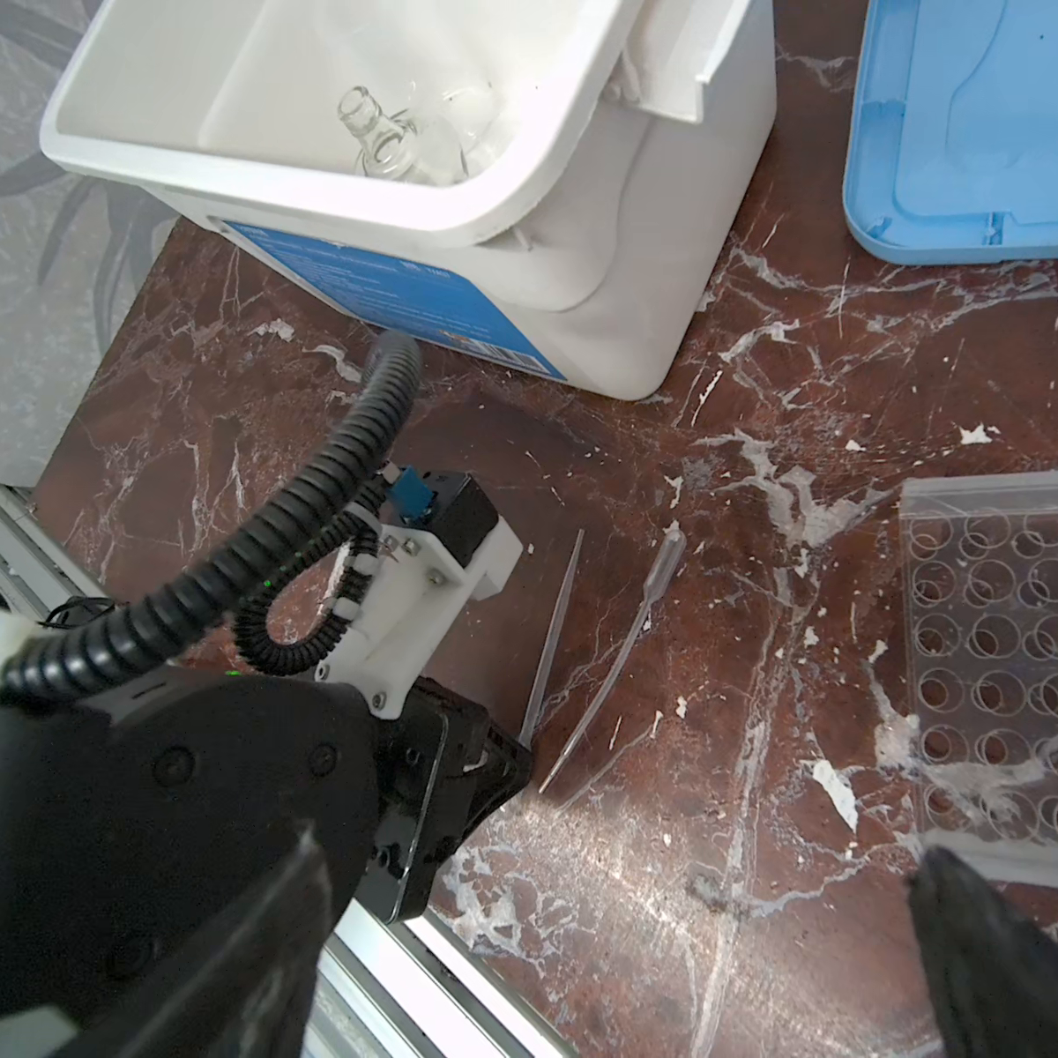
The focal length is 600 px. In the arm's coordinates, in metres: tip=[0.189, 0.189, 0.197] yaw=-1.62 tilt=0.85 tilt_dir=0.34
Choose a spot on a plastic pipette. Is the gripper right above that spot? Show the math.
Plastic pipette: pixel (671, 548)
Going straight down, the gripper lands at: (774, 780)
Offset right in the picture ≈ -0.043 m
Offset up in the picture ≈ 0.103 m
Picture right, in the arm's axes = (cos(yaw), sin(yaw)) = (cos(-1.62), sin(-1.62)) = (-0.049, -0.999)
Picture up, in the arm's axes = (-sin(yaw), cos(yaw)) = (0.999, -0.049)
Move = offset right × picture right + offset up × picture up = -0.043 × (-0.049, -0.999) + 0.103 × (0.999, -0.049) = (0.105, 0.038) m
Target = tip + move = (0.189, 0.189) + (0.105, 0.038) = (0.294, 0.227) m
Length of the move = √(0.105² + 0.038²) = 0.112 m
Lined up (within 0.02 m)? 0.112 ≥ 0.02, so no
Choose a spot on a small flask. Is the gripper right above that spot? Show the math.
Small flask: pixel (413, 148)
Going straight down, the gripper lands at: (774, 780)
Offset right in the picture ≈ -0.185 m
Offset up in the picture ≈ 0.350 m
Picture right, in the arm's axes = (cos(yaw), sin(yaw)) = (cos(-1.62), sin(-1.62)) = (-0.049, -0.999)
Picture up, in the arm's axes = (-sin(yaw), cos(yaw)) = (0.999, -0.049)
Move = offset right × picture right + offset up × picture up = -0.185 × (-0.049, -0.999) + 0.350 × (0.999, -0.049) = (0.359, 0.168) m
Target = tip + move = (0.189, 0.189) + (0.359, 0.168) = (0.548, 0.357) m
Length of the move = √(0.359² + 0.168²) = 0.396 m
Lined up (within 0.02 m)? 0.396 ≥ 0.02, so no
